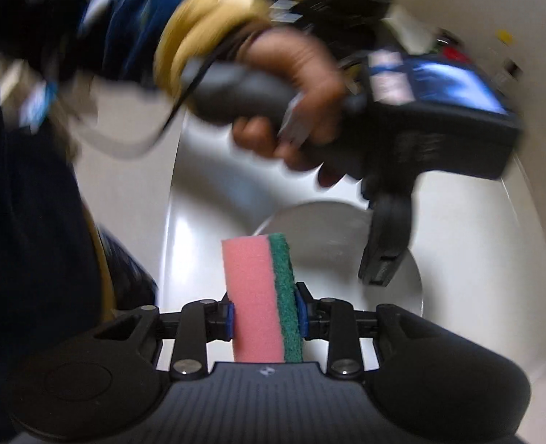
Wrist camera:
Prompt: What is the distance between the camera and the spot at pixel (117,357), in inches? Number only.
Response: 2.1

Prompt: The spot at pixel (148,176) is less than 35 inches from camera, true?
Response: No.

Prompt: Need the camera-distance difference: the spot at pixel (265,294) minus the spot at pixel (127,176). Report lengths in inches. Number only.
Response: -45.4

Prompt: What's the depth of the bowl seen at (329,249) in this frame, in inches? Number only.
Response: 11.3

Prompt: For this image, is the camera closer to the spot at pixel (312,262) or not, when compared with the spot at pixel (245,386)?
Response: No.

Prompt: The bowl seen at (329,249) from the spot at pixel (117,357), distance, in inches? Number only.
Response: 10.0

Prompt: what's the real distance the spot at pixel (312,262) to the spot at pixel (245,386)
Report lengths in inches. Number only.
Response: 9.5

